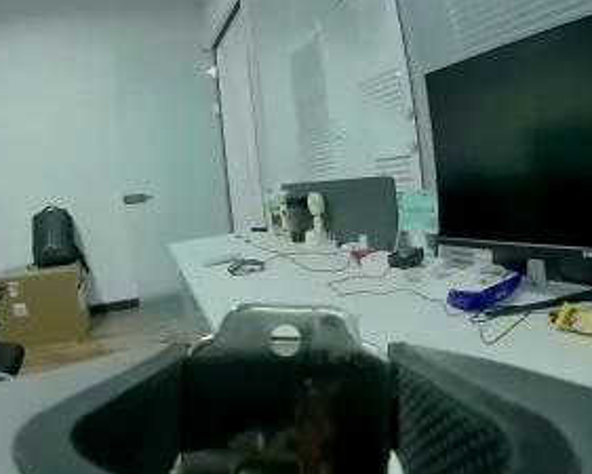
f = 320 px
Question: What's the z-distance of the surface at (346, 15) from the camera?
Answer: From the lens, the surface at (346, 15) is about 3.3 feet away.

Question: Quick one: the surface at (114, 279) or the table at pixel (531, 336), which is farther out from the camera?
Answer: Comparing how far the table at pixel (531, 336) and the surface at (114, 279) are from the camera, the farther is the surface at (114, 279).

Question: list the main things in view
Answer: Desk, monitor, backpack, cardboard box, cables, snack packets, gripper

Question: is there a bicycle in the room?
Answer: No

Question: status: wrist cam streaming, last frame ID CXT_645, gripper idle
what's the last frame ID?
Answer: CXT_645

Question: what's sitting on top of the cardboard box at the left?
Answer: It's a black backpack.

